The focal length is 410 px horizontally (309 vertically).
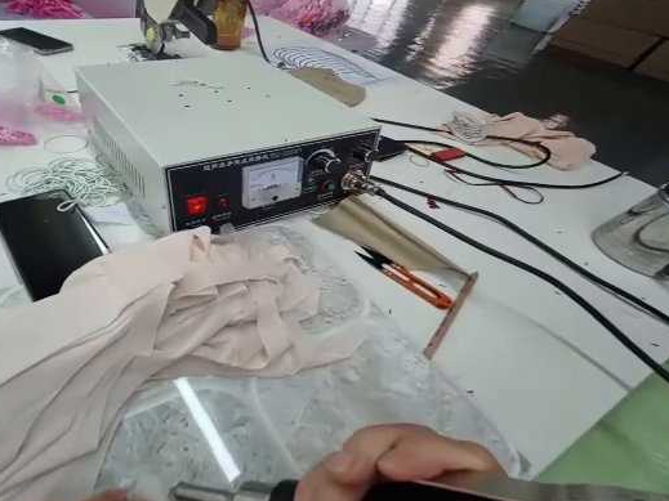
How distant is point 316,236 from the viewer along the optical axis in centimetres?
45.0

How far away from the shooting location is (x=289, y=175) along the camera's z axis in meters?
0.394

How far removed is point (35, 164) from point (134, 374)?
34.7 centimetres

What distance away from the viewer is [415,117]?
759 millimetres

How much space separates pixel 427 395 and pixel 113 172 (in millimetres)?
413

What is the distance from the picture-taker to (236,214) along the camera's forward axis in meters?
0.389

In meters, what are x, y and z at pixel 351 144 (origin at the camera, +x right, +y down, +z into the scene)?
(0.020, -0.153, 0.441)

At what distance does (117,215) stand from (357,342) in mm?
276

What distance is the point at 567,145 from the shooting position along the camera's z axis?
78.7cm

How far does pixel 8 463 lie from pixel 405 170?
58.6 cm

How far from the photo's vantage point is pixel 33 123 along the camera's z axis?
1.450ft

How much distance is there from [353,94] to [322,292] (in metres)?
0.592

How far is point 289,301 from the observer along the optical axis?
36.8 cm

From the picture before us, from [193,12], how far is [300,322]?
2.118 feet

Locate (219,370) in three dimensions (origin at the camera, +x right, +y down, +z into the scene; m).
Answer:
(-0.083, 0.112, 0.302)

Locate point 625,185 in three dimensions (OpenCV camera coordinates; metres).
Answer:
(0.444, -0.149, 0.775)

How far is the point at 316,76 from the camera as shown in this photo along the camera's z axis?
78.6 cm

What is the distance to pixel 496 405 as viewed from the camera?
15.27 inches
